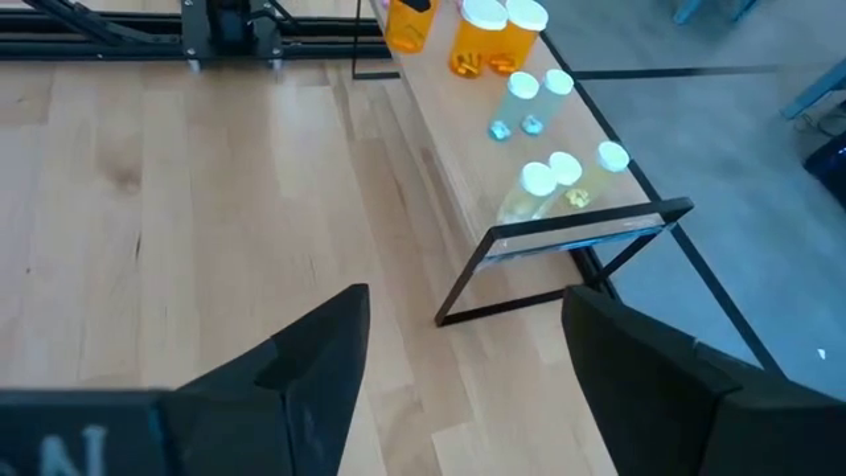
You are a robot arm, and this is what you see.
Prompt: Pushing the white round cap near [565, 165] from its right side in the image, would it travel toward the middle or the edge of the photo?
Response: the middle

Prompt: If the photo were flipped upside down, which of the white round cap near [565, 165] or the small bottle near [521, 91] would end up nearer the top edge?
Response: the white round cap

